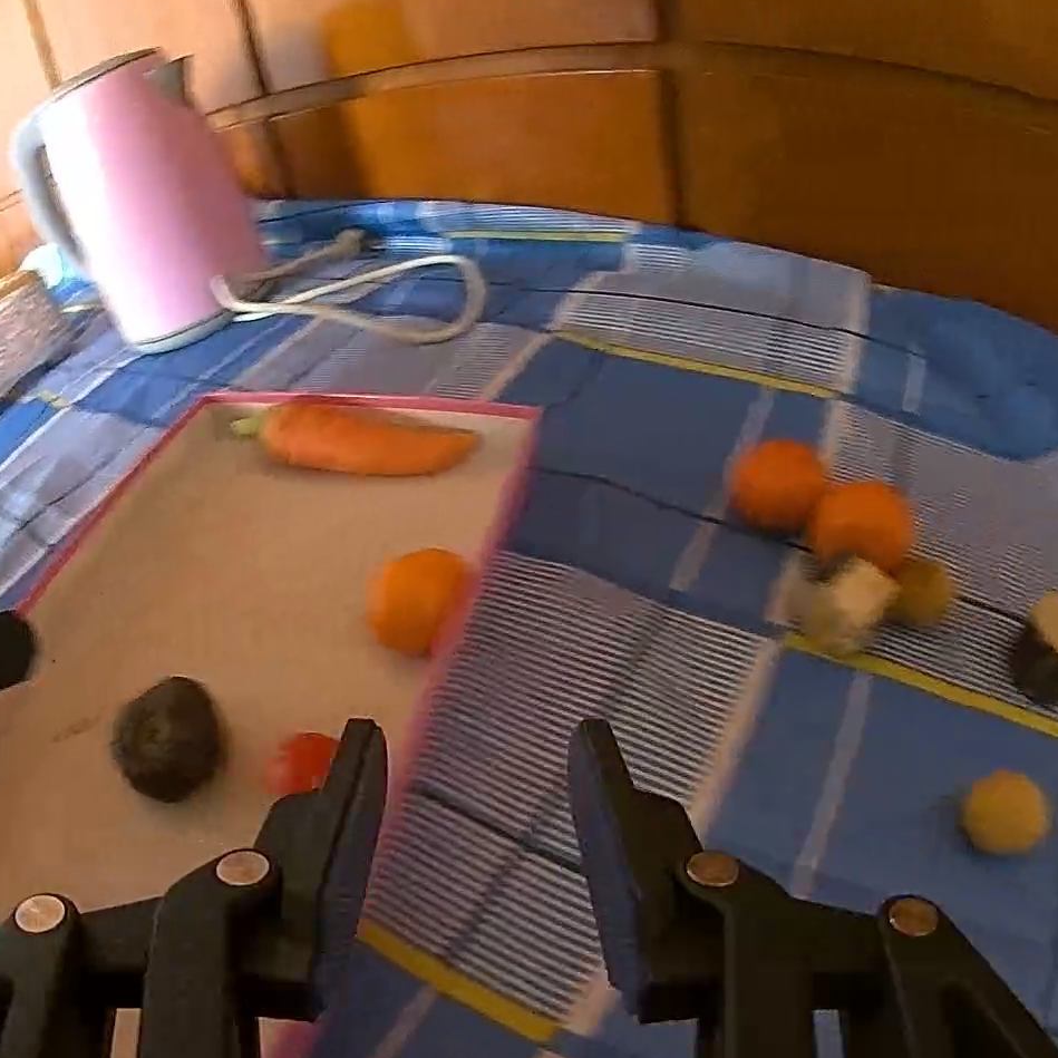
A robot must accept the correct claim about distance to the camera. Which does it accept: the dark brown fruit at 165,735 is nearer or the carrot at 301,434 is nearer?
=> the dark brown fruit is nearer
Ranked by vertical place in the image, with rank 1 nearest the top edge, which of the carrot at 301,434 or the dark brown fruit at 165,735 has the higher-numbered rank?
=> the dark brown fruit
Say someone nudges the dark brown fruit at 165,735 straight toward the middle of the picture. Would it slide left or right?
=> right
